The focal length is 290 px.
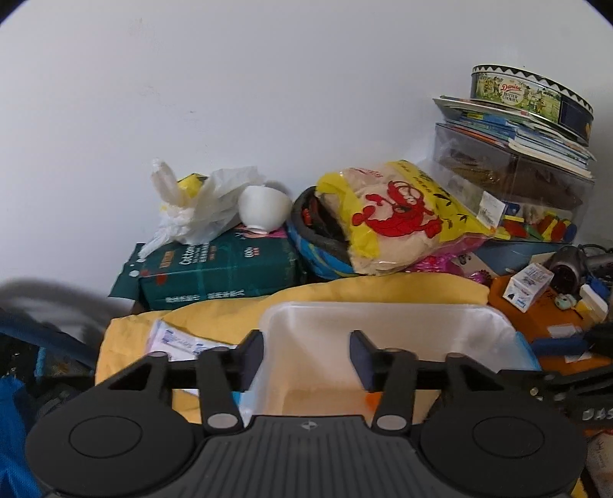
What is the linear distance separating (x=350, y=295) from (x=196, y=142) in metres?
0.400

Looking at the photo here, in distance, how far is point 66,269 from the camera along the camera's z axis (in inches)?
21.84

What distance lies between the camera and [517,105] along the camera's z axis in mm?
286

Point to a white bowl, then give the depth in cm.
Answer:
(264,209), 46.9 cm

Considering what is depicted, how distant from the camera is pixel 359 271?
16.10 inches

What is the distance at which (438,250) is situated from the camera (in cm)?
41.6

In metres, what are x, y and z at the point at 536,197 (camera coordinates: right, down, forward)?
(0.442, -0.143, 0.400)

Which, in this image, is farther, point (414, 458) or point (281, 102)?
point (281, 102)

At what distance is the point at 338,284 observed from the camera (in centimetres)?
43.2

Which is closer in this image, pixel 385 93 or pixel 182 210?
pixel 182 210

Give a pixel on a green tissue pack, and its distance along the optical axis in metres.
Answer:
(218, 272), 0.427 metres

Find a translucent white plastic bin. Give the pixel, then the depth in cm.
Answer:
[383,318], 28.6 cm

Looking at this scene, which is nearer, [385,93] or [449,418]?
[449,418]

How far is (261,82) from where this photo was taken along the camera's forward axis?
0.439 metres

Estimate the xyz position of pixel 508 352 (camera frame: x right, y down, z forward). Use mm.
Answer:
(215, 85, 238)

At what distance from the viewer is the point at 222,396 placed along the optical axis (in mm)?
71

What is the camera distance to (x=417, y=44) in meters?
0.421

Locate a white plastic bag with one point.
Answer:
(199, 207)

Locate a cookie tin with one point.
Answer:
(533, 96)

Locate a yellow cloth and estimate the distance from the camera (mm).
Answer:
[383, 289], 416 mm

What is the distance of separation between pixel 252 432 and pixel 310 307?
0.227m

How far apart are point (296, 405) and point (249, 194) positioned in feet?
1.090

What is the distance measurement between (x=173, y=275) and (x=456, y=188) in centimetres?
53.4
